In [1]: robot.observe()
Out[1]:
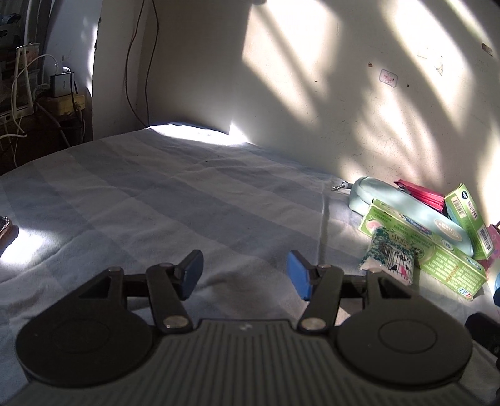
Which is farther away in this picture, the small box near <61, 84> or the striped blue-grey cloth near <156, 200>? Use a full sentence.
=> Ranking the small box near <61, 84> and the striped blue-grey cloth near <156, 200> by depth, the farther comes out as the small box.
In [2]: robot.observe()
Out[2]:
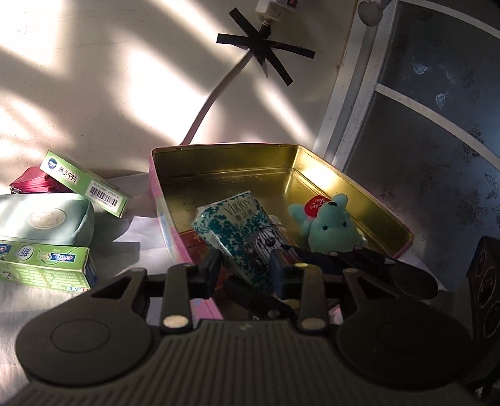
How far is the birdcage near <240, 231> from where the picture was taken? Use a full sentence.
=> The birdcage near <240, 231> lies at roughly 14.8 centimetres from the camera.
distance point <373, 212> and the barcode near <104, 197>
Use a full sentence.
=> Measured in 3D, the distance from point <373, 212> to the barcode near <104, 197> is 38.6 centimetres.
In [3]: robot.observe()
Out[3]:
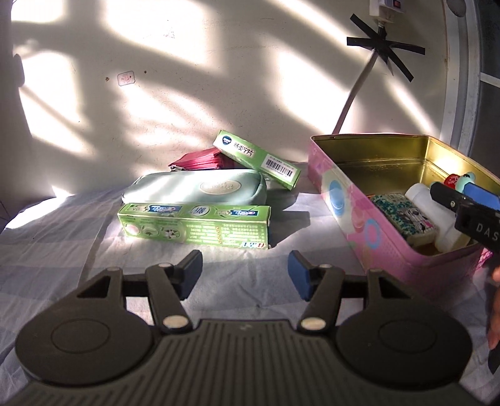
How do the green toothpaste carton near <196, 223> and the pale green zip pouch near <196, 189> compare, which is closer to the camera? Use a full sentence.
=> Between the green toothpaste carton near <196, 223> and the pale green zip pouch near <196, 189>, the one closer to the camera is the green toothpaste carton.
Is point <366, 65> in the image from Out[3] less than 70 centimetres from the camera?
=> yes
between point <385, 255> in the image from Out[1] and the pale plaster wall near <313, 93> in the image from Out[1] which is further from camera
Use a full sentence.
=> Between point <385, 255> in the image from Out[1] and the pale plaster wall near <313, 93> in the image from Out[1], the one lying at greater depth is the pale plaster wall near <313, 93> in the image from Out[1].
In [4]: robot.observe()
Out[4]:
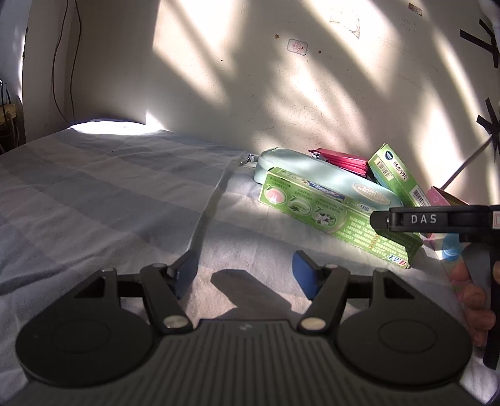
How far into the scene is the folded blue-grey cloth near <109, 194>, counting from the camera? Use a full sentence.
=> The depth at the folded blue-grey cloth near <109, 194> is 22.6 centimetres.
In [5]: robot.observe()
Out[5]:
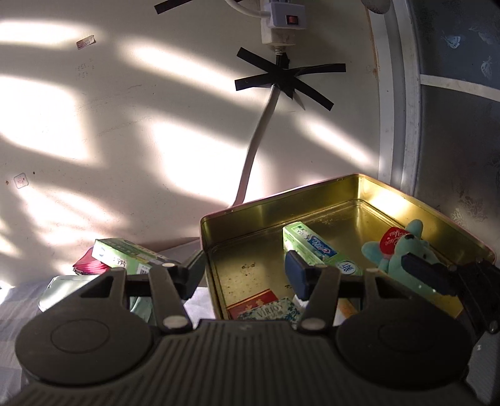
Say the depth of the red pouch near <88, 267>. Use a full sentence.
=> Seen from the camera, the red pouch near <88, 267> lies at a depth of 28.6 centimetres.
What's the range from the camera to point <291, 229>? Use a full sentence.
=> Looking through the camera, point <291, 229> is about 32.6 centimetres away.
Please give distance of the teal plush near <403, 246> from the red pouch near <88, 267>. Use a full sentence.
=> As the crow flies, the teal plush near <403, 246> to the red pouch near <88, 267> is 41.1 centimetres.
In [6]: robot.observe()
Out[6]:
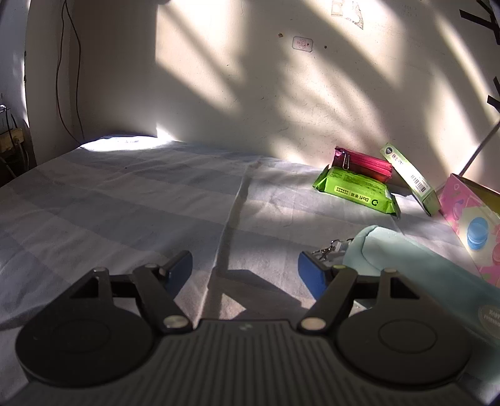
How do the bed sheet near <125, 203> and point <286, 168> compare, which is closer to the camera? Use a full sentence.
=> Out of the bed sheet near <125, 203> and point <286, 168>, closest to the camera is the bed sheet near <125, 203>.
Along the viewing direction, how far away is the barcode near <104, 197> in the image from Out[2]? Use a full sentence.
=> Seen from the camera, the barcode near <104, 197> in the image from Out[2] lies at a depth of 23.1 centimetres.
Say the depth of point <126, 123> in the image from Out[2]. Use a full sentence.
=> The z-distance from the camera to point <126, 123> in the image from Out[2] is 33.3 centimetres.
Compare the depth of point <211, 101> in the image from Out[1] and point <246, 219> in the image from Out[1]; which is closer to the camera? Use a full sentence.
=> Comparing point <211, 101> in the image from Out[1] and point <246, 219> in the image from Out[1], the smaller distance from the camera belongs to point <246, 219> in the image from Out[1].
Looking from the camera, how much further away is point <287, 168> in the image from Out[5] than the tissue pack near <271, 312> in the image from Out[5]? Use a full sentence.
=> The front-to-back separation from the tissue pack near <271, 312> in the image from Out[5] back to point <287, 168> in the image from Out[5] is 23.0 centimetres.
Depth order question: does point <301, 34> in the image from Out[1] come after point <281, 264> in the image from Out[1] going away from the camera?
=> yes
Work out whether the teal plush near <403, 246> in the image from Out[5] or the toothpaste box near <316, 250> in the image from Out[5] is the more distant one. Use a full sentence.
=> In terms of distance to the camera, between the teal plush near <403, 246> in the image from Out[5] and the toothpaste box near <316, 250> in the image from Out[5] the larger belongs to the toothpaste box.
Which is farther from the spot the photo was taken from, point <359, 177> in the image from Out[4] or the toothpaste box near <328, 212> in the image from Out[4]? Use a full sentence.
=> Out of point <359, 177> in the image from Out[4] and the toothpaste box near <328, 212> in the image from Out[4], the one further from the camera is point <359, 177> in the image from Out[4].
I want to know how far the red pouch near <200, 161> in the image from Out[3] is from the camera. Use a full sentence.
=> The red pouch near <200, 161> in the image from Out[3] is at a depth of 34.9 centimetres.
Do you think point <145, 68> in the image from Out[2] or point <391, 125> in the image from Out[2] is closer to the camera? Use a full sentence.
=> Between point <145, 68> in the image from Out[2] and point <391, 125> in the image from Out[2], the lens is nearest to point <145, 68> in the image from Out[2].
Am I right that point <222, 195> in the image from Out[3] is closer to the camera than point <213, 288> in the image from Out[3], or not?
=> no
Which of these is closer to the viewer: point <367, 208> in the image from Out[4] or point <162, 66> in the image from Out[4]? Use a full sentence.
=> Weighing point <367, 208> in the image from Out[4] against point <162, 66> in the image from Out[4] for camera distance, the nearer is point <367, 208> in the image from Out[4].
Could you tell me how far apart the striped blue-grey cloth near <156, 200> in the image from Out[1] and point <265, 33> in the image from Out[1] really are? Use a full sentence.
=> The straight-line distance between the striped blue-grey cloth near <156, 200> in the image from Out[1] and point <265, 33> in the image from Out[1] is 36.8 centimetres.
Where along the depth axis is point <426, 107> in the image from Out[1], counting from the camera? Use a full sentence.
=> Relative to the camera, point <426, 107> in the image from Out[1] sits at a depth of 29.4 centimetres.
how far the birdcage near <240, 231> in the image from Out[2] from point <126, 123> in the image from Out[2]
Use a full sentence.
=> The distance from the birdcage near <240, 231> in the image from Out[2] to point <126, 123> in the image from Out[2] is 30.2 centimetres.
